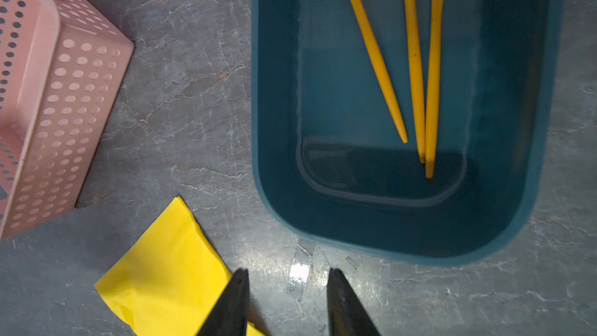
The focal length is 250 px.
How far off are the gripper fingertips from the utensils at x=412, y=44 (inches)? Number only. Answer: 7.1
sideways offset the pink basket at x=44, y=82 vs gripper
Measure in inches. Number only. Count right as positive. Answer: -9.1
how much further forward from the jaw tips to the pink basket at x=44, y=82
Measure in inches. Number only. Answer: 7.0
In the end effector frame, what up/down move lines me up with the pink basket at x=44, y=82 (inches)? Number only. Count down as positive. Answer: -1.1
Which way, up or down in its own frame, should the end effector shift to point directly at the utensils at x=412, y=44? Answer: up
